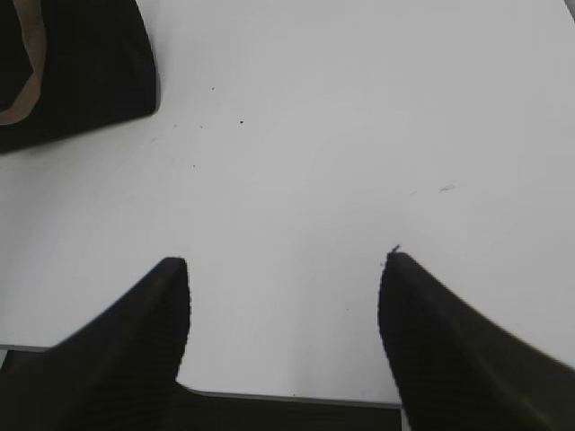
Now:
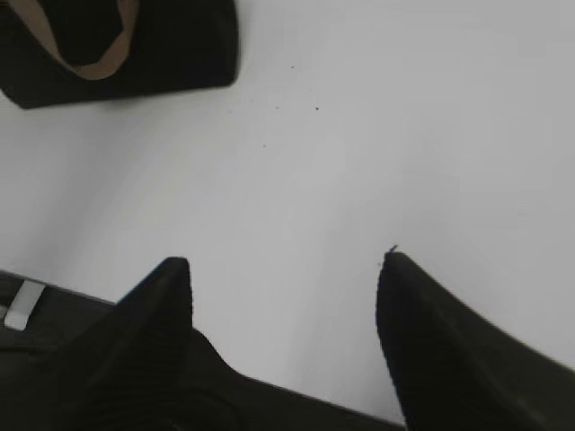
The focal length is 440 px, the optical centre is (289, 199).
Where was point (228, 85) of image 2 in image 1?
[150, 115]
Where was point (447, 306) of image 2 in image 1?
on the gripper
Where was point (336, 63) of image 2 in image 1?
[255, 81]
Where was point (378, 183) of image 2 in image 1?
[312, 181]
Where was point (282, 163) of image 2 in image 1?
[214, 178]
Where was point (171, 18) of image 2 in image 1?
[81, 54]
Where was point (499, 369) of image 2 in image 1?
on the gripper
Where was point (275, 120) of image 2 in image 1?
[202, 140]
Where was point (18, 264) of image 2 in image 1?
out of view
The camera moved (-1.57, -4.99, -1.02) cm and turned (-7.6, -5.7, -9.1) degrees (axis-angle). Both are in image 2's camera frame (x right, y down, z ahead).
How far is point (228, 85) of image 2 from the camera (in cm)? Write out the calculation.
In image 1: (150, 115)
Lens distortion: small
With the camera's turn undone = (150, 115) rotated by (7.6, 5.7, 9.1) degrees = (212, 38)
Parallax in y = 38 − 85 = -47 px
Pixels from centre = 38 − 199 = -161 px
Depth = (focal length × move down − pixels from centre × move ahead) / parallax = (440 × (-4.99) − (-161) × (-1.02)) / (-47) = (-2195.6 − 164.22) / (-47) = -2359.82 / (-47) = 50.2 cm
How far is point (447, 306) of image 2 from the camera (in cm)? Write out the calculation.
In image 1: it moves with the camera, so can't triangulate
Estimated depth ≈ 9.0 cm
